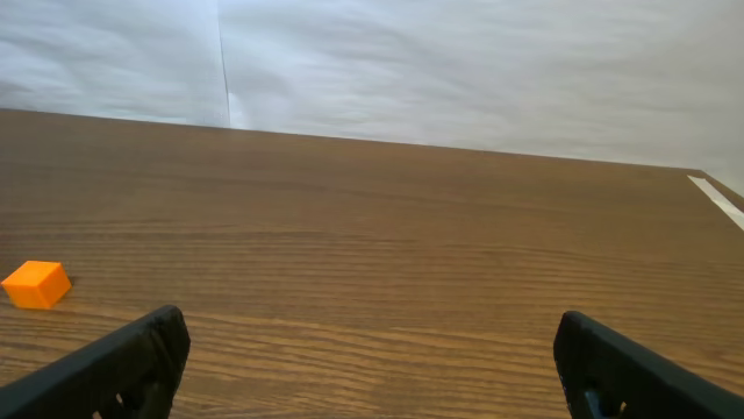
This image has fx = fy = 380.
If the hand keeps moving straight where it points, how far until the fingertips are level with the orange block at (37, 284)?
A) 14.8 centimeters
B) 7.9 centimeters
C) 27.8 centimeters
A
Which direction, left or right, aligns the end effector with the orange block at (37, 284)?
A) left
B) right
A
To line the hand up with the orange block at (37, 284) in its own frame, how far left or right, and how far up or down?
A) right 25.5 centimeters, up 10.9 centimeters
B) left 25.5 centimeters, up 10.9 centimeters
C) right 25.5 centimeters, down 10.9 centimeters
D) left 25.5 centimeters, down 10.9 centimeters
D
